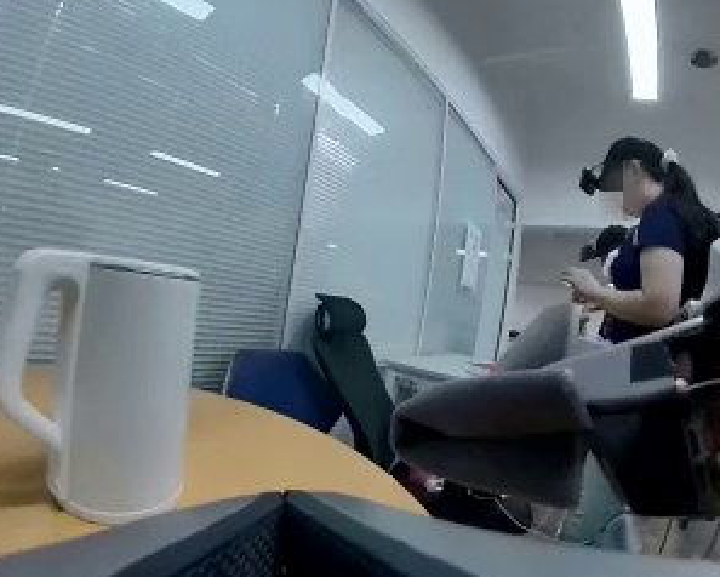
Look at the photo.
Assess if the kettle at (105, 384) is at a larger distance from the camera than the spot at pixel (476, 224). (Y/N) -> N
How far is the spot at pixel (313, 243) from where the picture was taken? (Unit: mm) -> ~1396 mm
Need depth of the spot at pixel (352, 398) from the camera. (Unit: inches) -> ~46.5 in
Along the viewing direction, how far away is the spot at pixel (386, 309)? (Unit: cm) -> ~187.2 cm
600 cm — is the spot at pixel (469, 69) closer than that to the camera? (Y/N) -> Y
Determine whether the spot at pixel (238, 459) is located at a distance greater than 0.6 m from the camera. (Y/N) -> N
